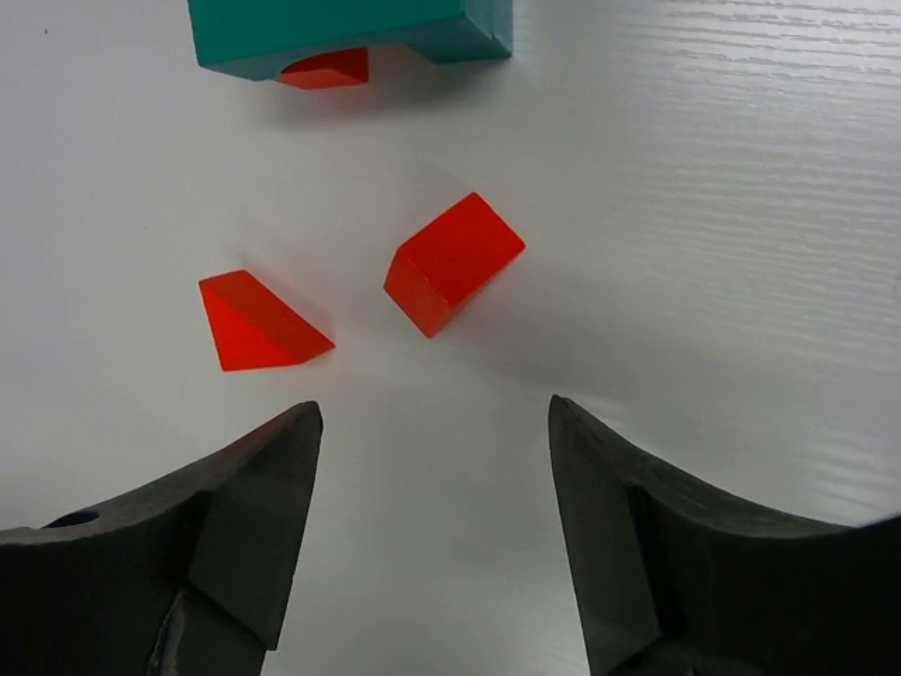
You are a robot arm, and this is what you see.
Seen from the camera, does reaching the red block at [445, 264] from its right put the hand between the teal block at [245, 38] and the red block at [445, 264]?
no
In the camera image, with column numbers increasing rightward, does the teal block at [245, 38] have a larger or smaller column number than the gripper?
smaller
